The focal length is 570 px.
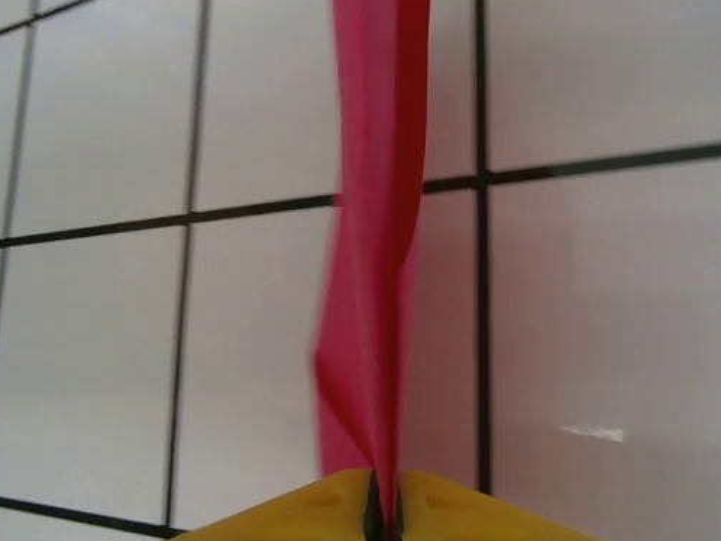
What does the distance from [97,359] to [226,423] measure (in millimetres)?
62

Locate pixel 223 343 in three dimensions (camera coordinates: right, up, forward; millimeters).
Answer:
(-42, -23, 178)

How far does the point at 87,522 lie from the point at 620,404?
173 mm

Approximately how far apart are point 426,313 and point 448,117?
5.3cm

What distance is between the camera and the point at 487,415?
13.7 centimetres

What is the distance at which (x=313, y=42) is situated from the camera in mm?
182

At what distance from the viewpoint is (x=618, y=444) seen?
4.83 inches

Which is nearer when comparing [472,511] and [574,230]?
[472,511]

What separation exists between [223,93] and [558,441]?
5.94 inches

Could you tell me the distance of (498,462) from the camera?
0.439 ft

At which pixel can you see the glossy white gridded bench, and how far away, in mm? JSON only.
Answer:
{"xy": [640, 343], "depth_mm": 124}

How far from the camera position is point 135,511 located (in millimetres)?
182

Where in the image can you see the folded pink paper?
[377, 227]

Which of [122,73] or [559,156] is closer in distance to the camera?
[559,156]

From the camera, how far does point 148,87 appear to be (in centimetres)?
21.4

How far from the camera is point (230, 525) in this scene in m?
0.07

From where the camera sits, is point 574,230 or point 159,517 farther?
point 159,517

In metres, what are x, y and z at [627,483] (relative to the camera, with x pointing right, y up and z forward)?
(0.058, -0.046, 0.120)

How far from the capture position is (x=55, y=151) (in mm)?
234
